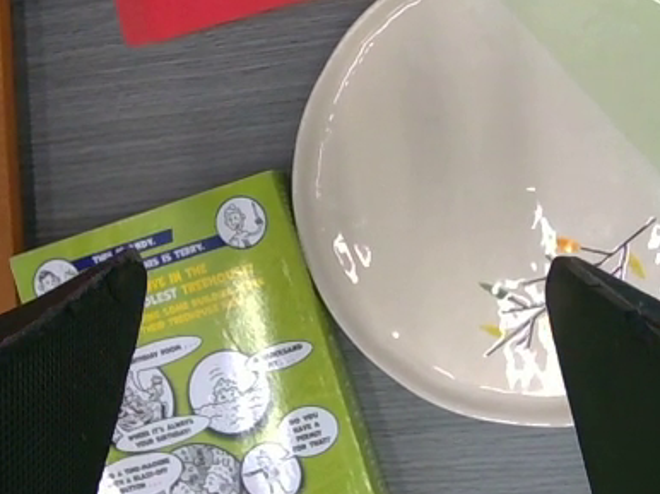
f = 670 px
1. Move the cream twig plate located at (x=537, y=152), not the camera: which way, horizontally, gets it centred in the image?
Left.
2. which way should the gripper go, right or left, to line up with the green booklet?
Left.
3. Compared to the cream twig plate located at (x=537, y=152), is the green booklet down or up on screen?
Down.
